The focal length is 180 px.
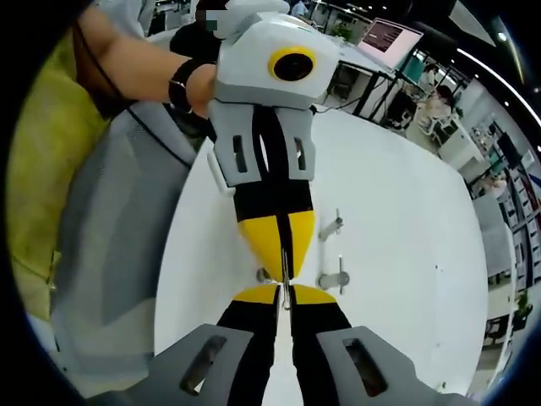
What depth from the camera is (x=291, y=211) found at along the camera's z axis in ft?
0.386

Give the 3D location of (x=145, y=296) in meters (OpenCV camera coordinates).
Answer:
(-0.221, 0.150, 0.208)

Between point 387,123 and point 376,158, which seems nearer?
point 376,158

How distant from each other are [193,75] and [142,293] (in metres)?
0.313

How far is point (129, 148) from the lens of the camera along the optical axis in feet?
0.587

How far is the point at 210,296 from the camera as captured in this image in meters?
0.214

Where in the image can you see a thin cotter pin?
(286, 292)

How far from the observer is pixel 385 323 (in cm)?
22.8

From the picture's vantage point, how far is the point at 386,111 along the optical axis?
1627 mm

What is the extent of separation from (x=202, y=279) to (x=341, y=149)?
0.394 metres

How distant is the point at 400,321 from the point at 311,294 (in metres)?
0.309

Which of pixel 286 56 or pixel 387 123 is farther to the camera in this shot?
pixel 387 123

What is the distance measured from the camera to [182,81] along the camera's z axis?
127 mm

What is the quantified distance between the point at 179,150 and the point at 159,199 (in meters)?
0.095

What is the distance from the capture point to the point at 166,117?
23.2cm

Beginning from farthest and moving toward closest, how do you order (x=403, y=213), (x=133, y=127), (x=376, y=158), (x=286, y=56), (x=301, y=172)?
(x=376, y=158) → (x=403, y=213) → (x=133, y=127) → (x=301, y=172) → (x=286, y=56)

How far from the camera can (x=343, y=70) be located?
5.548ft

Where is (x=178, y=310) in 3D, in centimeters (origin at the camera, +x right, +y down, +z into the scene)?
(-14.2, 14.8, 19.2)
